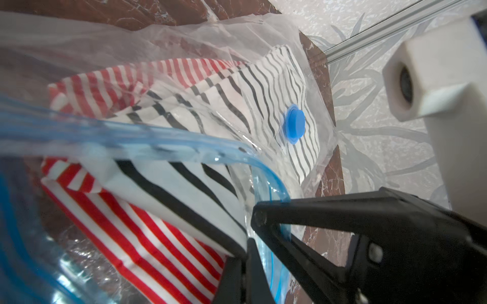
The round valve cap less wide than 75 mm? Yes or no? Yes
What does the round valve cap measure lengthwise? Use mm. 55 mm
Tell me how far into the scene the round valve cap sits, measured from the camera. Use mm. 265 mm
